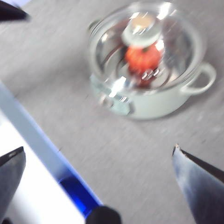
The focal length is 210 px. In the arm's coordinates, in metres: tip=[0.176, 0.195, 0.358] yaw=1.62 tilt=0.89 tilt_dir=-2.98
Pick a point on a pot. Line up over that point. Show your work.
Pot: pixel (156, 105)
Where the gripper would land: (121, 205)
Offset right in the image ≈ 0.085 m
Offset up in the image ≈ 0.176 m
Image right, in the arm's axes = (cos(yaw), sin(yaw)) = (cos(1.62), sin(1.62)) = (-0.049, 0.999)
Image up, in the arm's axes = (-sin(yaw), cos(yaw)) = (-0.999, -0.049)
Move = offset right * image right + offset up * image up = 0.085 * (-0.049, 0.999) + 0.176 * (-0.999, -0.049) = (-0.180, 0.076) m
Goal = tip + move = (0.176, 0.195) + (-0.180, 0.076) = (-0.004, 0.271) m
Length of the move = sqrt((-0.180)^2 + 0.076^2) = 0.195 m
Lined up already (within 0.02 m)? 0.195 >= 0.02, so no
